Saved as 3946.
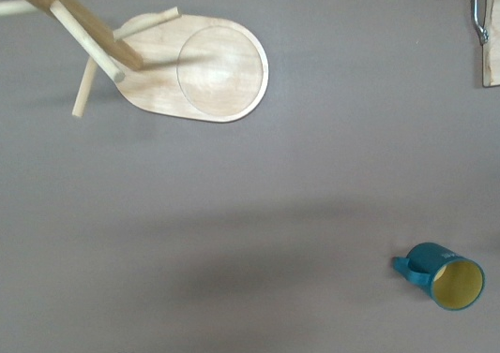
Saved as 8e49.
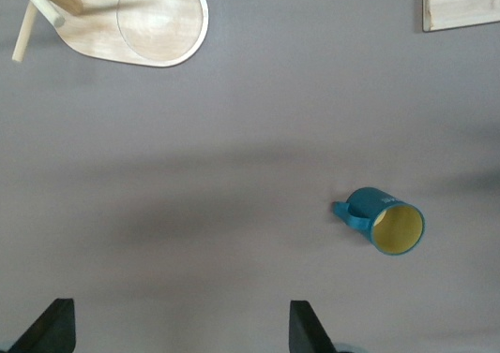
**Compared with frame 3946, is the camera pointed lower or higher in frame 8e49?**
Lower

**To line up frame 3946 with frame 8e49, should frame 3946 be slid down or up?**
Up

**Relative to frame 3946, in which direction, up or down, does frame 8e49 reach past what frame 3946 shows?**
Down

